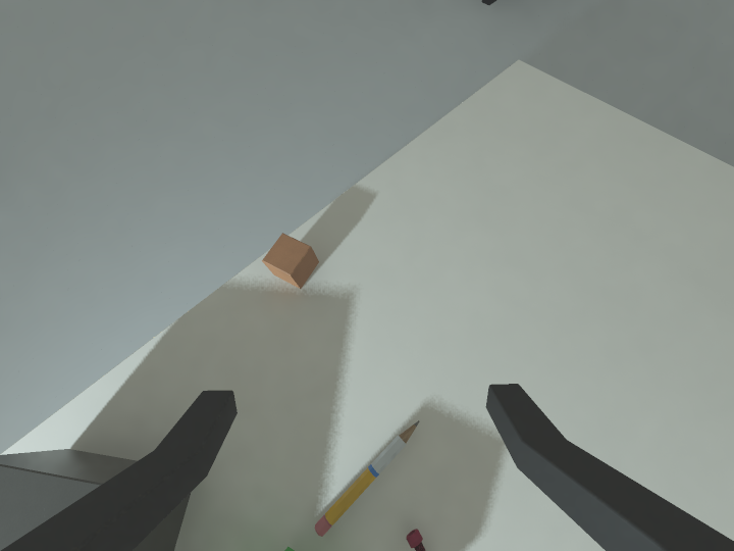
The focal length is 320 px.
Operator: Is the gap between the camera and the block at (291, 260) smaller than 20 centimeters?
A: No
B: Yes
Robot: A
Operator: From the camera, how far is the pencil at (363, 482)?
A: 95 centimeters
B: 45 centimeters
C: 22 centimeters
Robot: C
Operator: Distance between the block at (291, 260) and the pencil at (363, 482) please
A: 24 centimeters
B: 17 centimeters
Robot: B
Operator: Which one is closer to the lens, point (545, 43) or point (510, 496), in this image?
A: point (545, 43)
B: point (510, 496)
Robot: B
Operator: What distance separates point (670, 129) from the camera?
A: 132 centimeters
B: 625 centimeters
C: 287 centimeters
Robot: A
Operator: From this vantage point, how far off is point (623, 395)?
A: 16 centimeters
B: 23 centimeters
Robot: B
Operator: depth check: point (450, 296) vs point (277, 477), which is farther
A: point (450, 296)
B: point (277, 477)
Robot: A
Operator: I'm wondering how far point (623, 395) is from point (670, 129).
A: 108 centimeters
B: 168 centimeters
C: 261 centimeters
D: 405 centimeters
Robot: B
